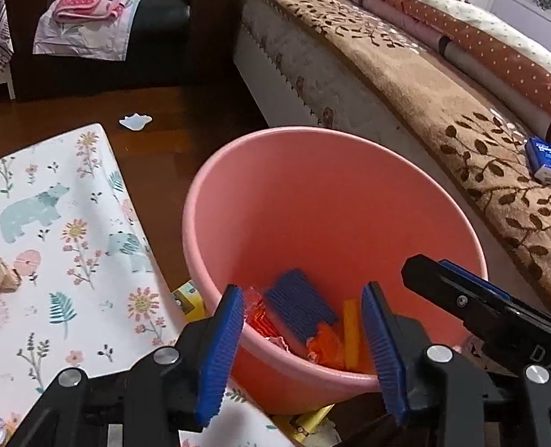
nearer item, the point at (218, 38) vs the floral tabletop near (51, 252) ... floral tabletop near (51, 252)
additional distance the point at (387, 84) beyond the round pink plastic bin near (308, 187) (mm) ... 188
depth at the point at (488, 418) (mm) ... 60
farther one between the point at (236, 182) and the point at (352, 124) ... point at (352, 124)
